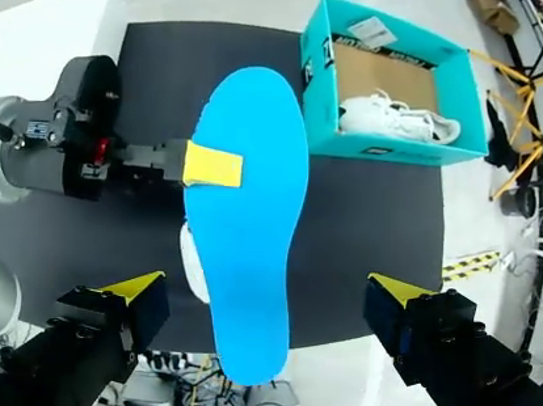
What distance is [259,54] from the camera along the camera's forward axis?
1.773 ft

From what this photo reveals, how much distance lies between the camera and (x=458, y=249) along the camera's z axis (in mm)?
1572

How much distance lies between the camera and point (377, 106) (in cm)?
50.7

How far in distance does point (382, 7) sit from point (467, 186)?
1438mm

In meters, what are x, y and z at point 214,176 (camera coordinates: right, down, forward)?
(-0.037, -0.017, 0.177)

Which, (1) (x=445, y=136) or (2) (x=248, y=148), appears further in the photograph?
(1) (x=445, y=136)

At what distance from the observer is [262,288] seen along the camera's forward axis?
0.647 feet

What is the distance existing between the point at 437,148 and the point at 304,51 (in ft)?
1.110

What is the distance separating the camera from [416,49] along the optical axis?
1.780 ft

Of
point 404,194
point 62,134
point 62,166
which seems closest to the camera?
point 62,134

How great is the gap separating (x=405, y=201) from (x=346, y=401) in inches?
58.44

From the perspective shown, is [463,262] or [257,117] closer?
[257,117]

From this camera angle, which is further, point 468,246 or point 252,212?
point 468,246

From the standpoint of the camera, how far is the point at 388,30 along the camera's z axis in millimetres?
487

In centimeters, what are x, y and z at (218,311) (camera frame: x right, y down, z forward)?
(-3.9, 8.1, 19.4)

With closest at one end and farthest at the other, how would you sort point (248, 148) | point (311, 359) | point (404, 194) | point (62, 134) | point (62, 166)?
point (62, 134) < point (62, 166) < point (248, 148) < point (404, 194) < point (311, 359)

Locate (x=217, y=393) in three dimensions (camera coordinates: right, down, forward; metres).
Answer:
(-0.243, 0.884, 1.043)

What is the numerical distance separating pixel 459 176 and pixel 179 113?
1.834 meters

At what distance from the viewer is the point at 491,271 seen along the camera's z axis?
5.418ft

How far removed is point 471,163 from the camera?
1624mm

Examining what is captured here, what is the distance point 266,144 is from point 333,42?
521 mm

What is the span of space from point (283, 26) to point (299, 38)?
3.374 feet

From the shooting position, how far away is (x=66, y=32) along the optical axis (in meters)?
0.321
